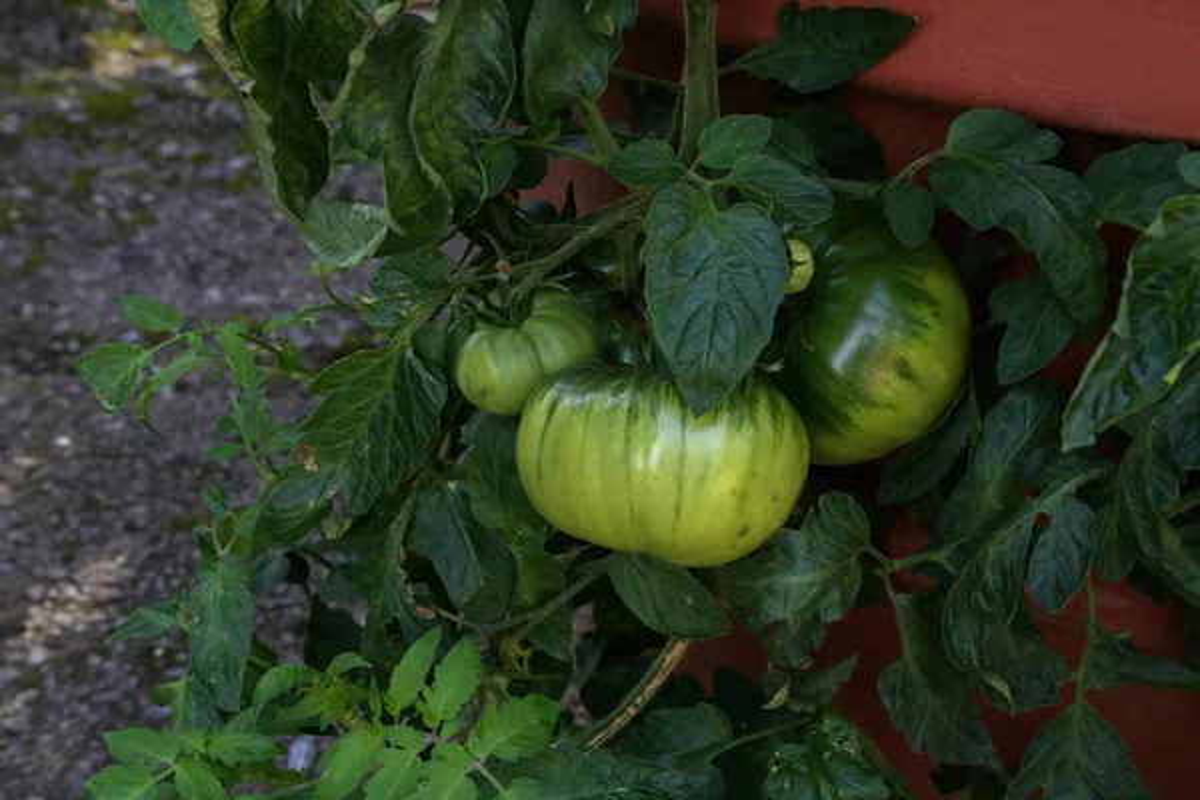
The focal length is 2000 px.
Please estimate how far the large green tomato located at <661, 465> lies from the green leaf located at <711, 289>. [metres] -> about 0.064 m
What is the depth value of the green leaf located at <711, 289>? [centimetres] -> about 59.6 cm
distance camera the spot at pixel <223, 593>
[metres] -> about 0.721 m
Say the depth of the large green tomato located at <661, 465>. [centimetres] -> about 62.8 cm
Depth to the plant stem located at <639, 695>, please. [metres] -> about 0.743 m
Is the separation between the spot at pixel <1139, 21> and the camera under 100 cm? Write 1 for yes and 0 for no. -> 1
